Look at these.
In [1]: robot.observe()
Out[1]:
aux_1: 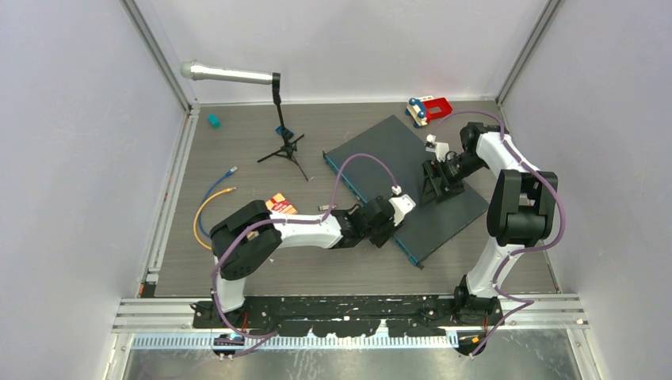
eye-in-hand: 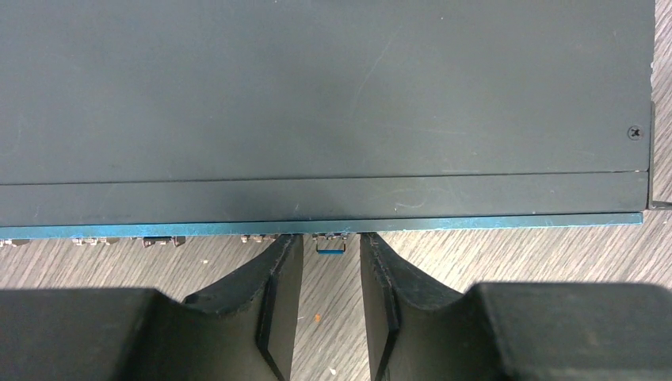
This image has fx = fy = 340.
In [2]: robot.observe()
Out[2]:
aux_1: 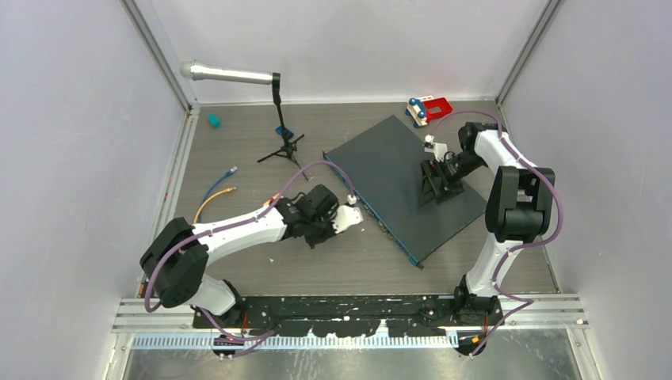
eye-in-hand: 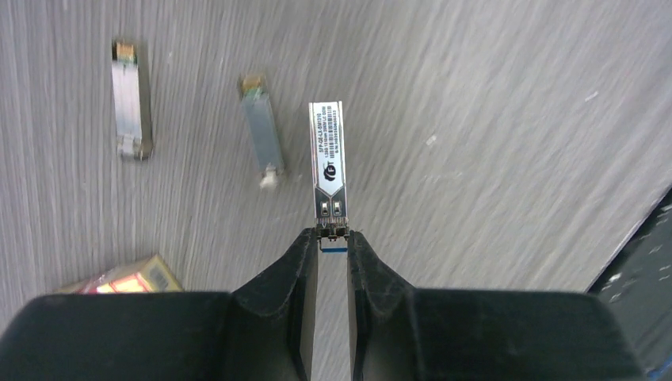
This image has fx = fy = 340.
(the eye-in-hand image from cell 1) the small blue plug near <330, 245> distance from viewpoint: 17 cm
